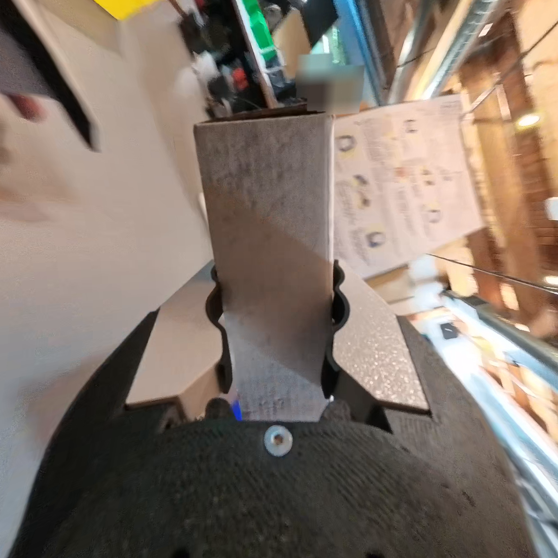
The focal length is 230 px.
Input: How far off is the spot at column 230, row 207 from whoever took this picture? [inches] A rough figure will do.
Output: It's about 4 inches away.
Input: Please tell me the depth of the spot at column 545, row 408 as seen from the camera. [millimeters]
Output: The camera is 4048 millimeters from the spot at column 545, row 408.
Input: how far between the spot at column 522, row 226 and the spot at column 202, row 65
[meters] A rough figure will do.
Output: Looks like 4.83 meters.
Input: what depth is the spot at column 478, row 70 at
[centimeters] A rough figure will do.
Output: Somewhere near 339 centimeters.
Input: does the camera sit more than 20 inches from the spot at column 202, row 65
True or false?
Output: True.
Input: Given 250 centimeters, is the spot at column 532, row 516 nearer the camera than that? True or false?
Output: False.
